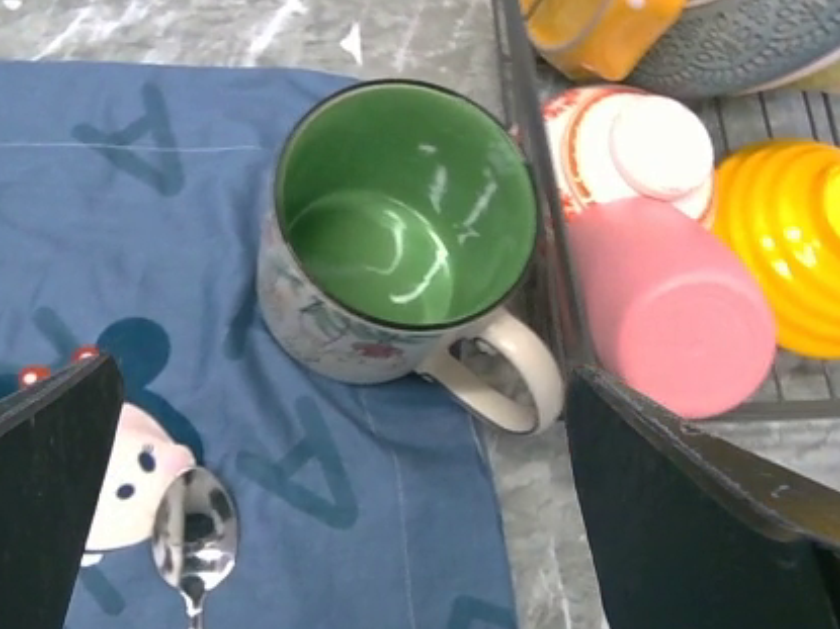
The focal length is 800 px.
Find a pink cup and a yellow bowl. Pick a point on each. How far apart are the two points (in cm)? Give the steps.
Pink cup: pixel (679, 314), depth ≈ 26.0 cm
Yellow bowl: pixel (822, 221), depth ≈ 38.1 cm
Gap across the image ≈ 12.4 cm
Depth gap = 38.1 − 26.0 = 12.1 cm
Total distance = √(gap across the image² + depth gap²) = √(12.4² + 12.1²) = 17.3 cm
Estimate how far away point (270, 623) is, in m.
0.34
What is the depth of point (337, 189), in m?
0.39
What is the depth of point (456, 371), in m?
0.36
